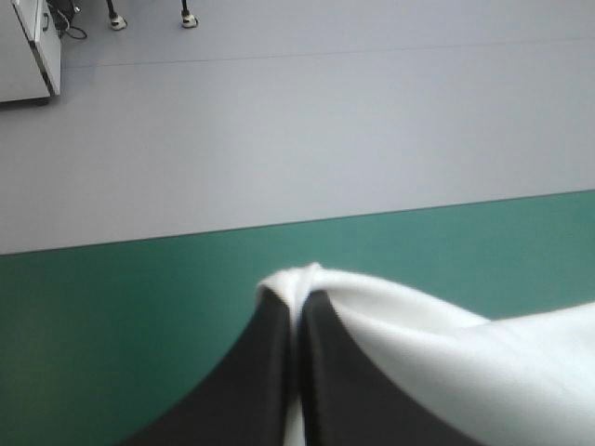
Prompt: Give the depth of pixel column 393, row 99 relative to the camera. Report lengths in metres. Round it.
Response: Roughly 0.82 m.

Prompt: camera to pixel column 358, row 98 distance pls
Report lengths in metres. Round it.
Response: It's about 0.82 m away.

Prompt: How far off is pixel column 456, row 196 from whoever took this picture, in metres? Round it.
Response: I'd say 0.68 m.

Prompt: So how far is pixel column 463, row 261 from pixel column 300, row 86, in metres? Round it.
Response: Roughly 0.44 m.

